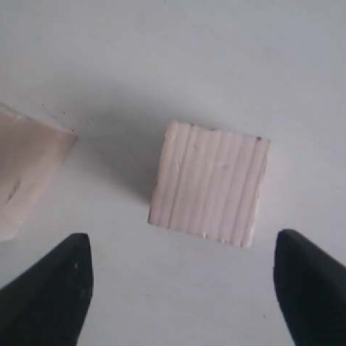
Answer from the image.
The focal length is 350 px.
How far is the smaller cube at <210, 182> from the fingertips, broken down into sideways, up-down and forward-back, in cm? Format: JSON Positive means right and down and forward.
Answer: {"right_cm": 1.3, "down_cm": -0.7, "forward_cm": 4.6}
